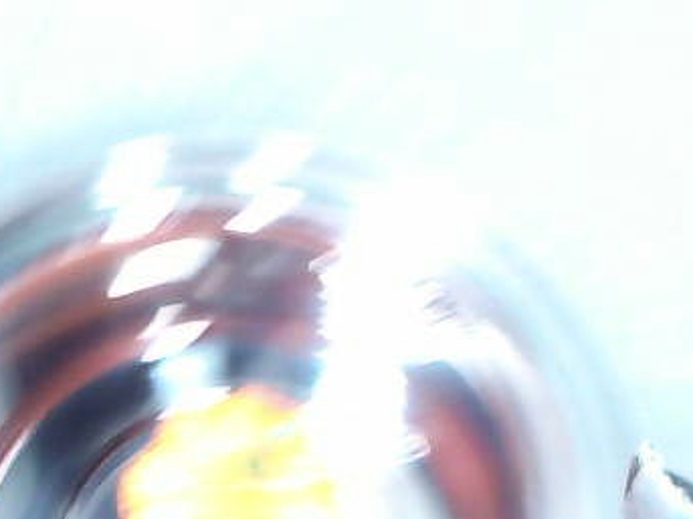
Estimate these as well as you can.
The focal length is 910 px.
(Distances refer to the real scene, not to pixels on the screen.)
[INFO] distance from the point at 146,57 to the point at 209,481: 0.294 meters
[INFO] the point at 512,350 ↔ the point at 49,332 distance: 0.163 meters
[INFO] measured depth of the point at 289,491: 0.299 meters
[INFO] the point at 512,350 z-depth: 0.310 meters
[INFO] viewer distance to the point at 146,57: 0.513 meters
